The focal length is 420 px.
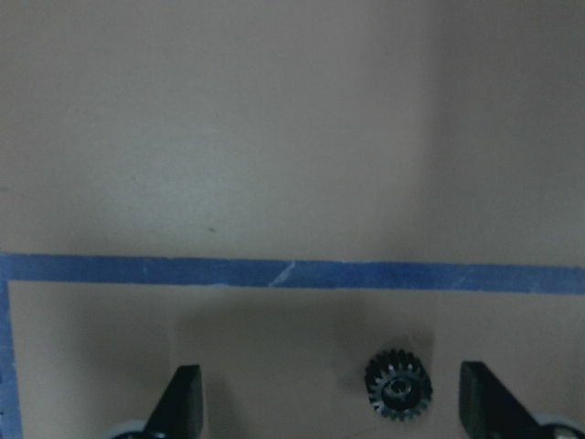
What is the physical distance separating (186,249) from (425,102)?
9.3 cm

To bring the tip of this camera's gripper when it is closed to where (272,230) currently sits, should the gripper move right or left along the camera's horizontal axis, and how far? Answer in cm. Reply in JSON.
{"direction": "left", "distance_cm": 2.0}

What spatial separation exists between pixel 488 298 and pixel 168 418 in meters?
0.110

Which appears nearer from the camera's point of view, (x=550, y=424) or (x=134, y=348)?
(x=550, y=424)

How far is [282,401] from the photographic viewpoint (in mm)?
156

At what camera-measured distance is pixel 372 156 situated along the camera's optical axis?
14.0 centimetres

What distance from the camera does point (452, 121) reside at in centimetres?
13.7

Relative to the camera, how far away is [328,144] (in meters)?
0.139

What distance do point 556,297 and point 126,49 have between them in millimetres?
166

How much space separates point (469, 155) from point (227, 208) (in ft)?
0.269

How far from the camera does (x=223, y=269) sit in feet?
0.483

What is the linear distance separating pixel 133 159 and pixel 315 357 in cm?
9.3

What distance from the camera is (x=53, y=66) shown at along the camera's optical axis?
5.38 inches

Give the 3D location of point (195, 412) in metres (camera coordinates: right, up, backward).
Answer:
(-0.032, -0.062, -0.138)

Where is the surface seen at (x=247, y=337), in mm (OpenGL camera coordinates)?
(-17, -41, -152)

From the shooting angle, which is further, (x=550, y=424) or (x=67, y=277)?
(x=67, y=277)

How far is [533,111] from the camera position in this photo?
13.6cm

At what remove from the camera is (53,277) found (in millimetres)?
149

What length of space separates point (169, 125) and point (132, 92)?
0.62 inches

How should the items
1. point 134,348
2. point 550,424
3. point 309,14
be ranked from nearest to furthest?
point 550,424, point 309,14, point 134,348

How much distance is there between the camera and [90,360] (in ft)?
0.506

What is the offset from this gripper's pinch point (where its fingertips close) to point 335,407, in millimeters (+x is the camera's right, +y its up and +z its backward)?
(2, -11, 4)

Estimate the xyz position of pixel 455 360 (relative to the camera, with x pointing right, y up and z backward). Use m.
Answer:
(0.058, -0.050, -0.152)

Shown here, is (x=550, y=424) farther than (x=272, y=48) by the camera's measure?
No

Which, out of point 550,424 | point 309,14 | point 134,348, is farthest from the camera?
point 134,348

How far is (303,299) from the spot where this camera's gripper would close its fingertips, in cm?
3.3
